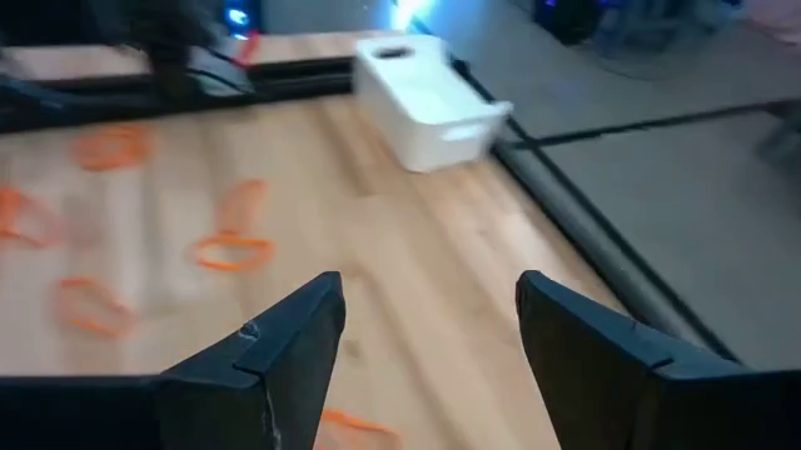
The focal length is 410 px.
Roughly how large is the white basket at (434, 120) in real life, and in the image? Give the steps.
True size: about 22.4 cm
Edge pixels: (357, 44), (480, 156)
Size in the image = sqrt((480 - 357)^2 + (156 - 44)^2) = 166 px
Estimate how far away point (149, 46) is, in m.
0.451
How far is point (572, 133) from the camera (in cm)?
223.5
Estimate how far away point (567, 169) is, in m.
2.015
